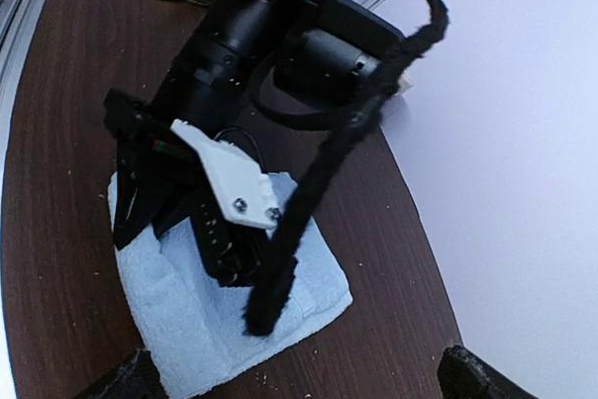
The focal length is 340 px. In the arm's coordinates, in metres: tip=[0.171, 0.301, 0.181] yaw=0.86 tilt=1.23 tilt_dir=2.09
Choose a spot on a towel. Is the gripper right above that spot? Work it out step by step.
Towel: at (187, 318)
Where the gripper would land: (132, 384)
Offset right in the image ≈ 0.018 m
Offset up in the image ≈ 0.048 m
Image right, in the arm's axes = (cos(yaw), sin(yaw)) = (cos(0.86), sin(0.86)) = (0.652, 0.758)
Image up, in the arm's axes = (-sin(yaw), cos(yaw)) = (-0.758, 0.652)
Move = offset right × image right + offset up × image up = 0.018 × (0.652, 0.758) + 0.048 × (-0.758, 0.652) = (-0.025, 0.045) m
Goal = tip + move = (0.171, 0.301) + (-0.025, 0.045) = (0.146, 0.346) m
Distance to move = √((-0.025)² + 0.045²) = 0.051 m
Lined up (within 0.02 m)? 0.051 ≥ 0.02, so no
